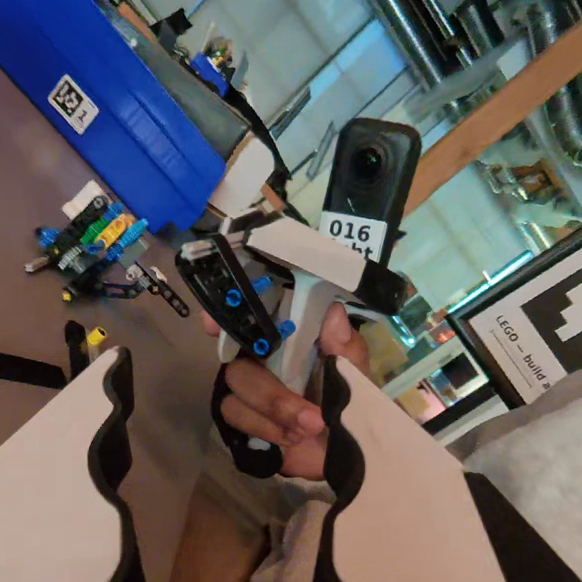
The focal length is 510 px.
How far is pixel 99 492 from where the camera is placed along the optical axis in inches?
3.06

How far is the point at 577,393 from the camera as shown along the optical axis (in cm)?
35.5

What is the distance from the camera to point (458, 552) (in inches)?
2.83

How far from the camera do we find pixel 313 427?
0.778 feet

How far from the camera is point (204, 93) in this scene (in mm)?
558

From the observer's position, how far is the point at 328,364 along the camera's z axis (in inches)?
5.46

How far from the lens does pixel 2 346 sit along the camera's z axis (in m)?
0.21

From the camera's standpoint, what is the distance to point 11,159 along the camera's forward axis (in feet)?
1.23
